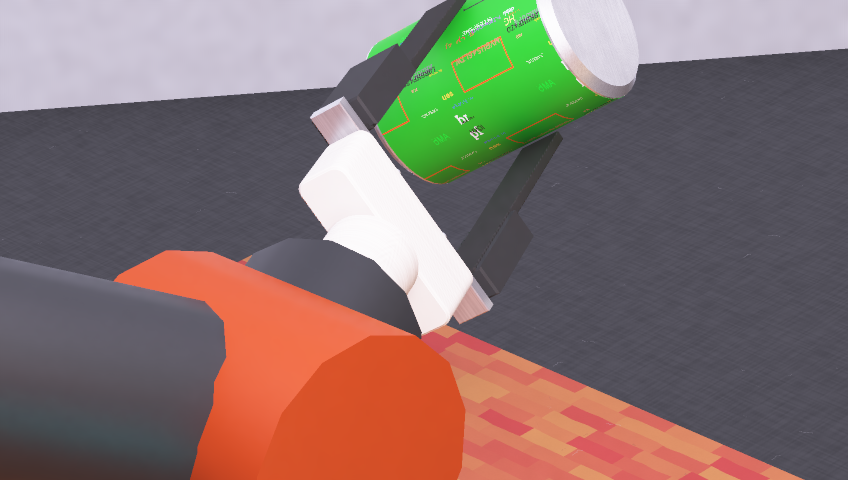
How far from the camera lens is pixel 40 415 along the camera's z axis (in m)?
0.97

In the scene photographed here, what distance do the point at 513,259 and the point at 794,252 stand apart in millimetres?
1860

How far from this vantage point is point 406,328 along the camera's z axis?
108.9 cm

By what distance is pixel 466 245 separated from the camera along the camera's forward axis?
4.027ft

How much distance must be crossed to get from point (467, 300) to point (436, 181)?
0.411ft

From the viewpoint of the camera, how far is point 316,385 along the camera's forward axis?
0.99 metres

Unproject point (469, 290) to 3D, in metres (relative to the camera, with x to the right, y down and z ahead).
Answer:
(0.019, 0.021, 1.193)

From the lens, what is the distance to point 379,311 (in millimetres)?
1076

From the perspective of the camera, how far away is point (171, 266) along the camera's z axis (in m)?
1.07

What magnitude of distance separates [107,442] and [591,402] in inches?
17.63

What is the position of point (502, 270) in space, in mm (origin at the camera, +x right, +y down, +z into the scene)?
(34, 13, 1205)

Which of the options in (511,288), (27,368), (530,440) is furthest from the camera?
(511,288)

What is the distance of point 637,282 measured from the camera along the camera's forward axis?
9.892ft

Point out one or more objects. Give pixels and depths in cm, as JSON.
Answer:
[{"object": "can", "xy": [506, 81], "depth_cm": 125.4}]

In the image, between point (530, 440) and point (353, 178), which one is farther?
point (530, 440)

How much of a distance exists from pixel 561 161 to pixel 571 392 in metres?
1.91

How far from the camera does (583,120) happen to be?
3393 millimetres

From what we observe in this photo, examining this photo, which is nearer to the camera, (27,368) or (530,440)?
(27,368)
